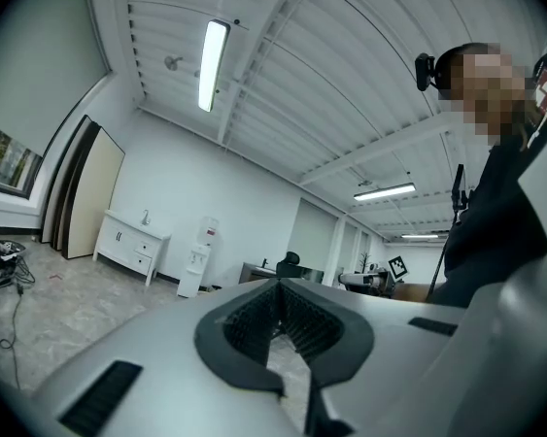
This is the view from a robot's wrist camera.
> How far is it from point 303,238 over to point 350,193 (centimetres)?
161.6
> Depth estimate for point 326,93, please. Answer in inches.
51.7
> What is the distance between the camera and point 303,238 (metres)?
3.689
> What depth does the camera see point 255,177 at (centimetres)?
308.1
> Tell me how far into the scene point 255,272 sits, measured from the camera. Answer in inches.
92.6
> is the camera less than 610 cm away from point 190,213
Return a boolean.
True
